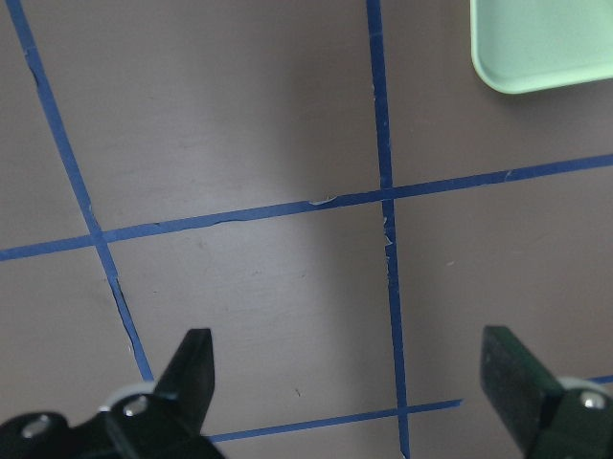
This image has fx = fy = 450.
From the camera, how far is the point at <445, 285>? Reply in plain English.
From the lens, the point at <445, 285> is about 40.4 cm away.
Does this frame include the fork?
no
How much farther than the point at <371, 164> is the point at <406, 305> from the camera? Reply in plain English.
The distance from the camera to the point at <406, 305> exceeds that to the point at <371, 164> by 5.4 cm.
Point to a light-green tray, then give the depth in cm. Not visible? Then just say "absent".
<537, 47>, 32.7 cm
